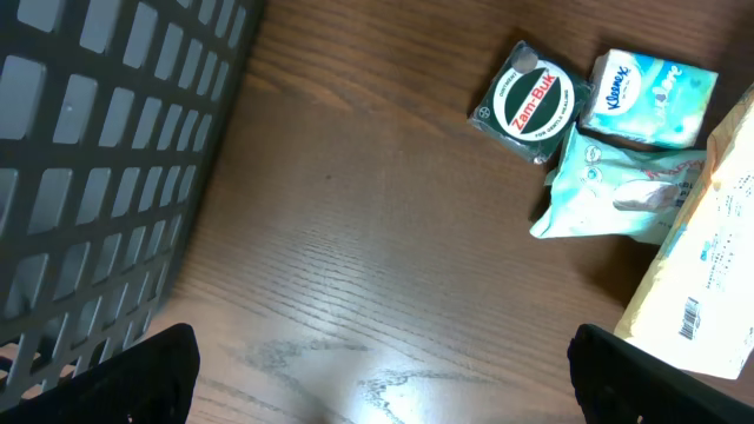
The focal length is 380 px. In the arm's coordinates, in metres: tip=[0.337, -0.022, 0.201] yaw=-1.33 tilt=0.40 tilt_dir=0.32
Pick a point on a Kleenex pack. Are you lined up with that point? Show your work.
Kleenex pack: pixel (650, 99)
Where the gripper would land: (387, 239)
Offset right in the picture ≈ 0.179 m
Offset up in the picture ≈ 0.102 m
Picture right, in the arm's axes = (cos(yaw), sin(yaw)) = (cos(-1.33), sin(-1.33)) = (0.238, -0.971)
Picture up, in the arm's axes = (-sin(yaw), cos(yaw)) = (0.971, 0.238)
Move = offset right * picture right + offset up * picture up = 0.179 * (0.238, -0.971) + 0.102 * (0.971, 0.238) = (0.142, -0.150) m
New position = tip + move = (0.337, -0.022) + (0.142, -0.150) = (0.479, -0.172) m
Length of the move = sqrt(0.142^2 + (-0.150)^2) = 0.207 m
Lined up (within 0.02 m)? 0.207 >= 0.02, so no
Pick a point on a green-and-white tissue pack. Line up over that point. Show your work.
Green-and-white tissue pack: pixel (621, 189)
Where the gripper would land: (387, 239)
Offset right in the picture ≈ 0.160 m
Offset up in the picture ≈ 0.041 m
Picture right, in the arm's axes = (cos(yaw), sin(yaw)) = (cos(-1.33), sin(-1.33)) = (0.238, -0.971)
Picture up, in the arm's axes = (-sin(yaw), cos(yaw)) = (0.971, 0.238)
Move = offset right * picture right + offset up * picture up = 0.160 * (0.238, -0.971) + 0.041 * (0.971, 0.238) = (0.078, -0.146) m
New position = tip + move = (0.337, -0.022) + (0.078, -0.146) = (0.415, -0.168) m
Length of the move = sqrt(0.078^2 + (-0.146)^2) = 0.166 m
Lined up already (within 0.02 m)? 0.166 >= 0.02, so no
